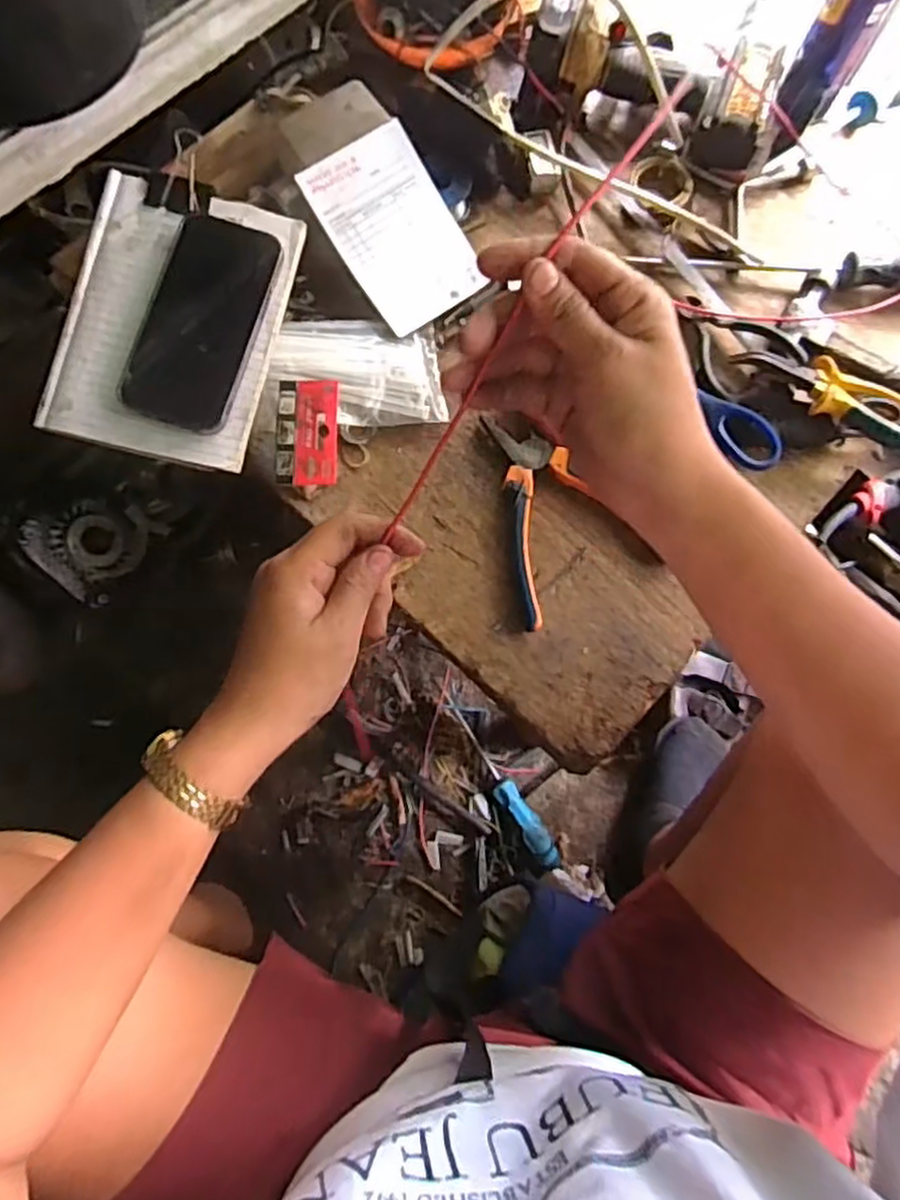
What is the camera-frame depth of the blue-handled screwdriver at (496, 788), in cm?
82.2
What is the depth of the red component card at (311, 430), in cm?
54.0
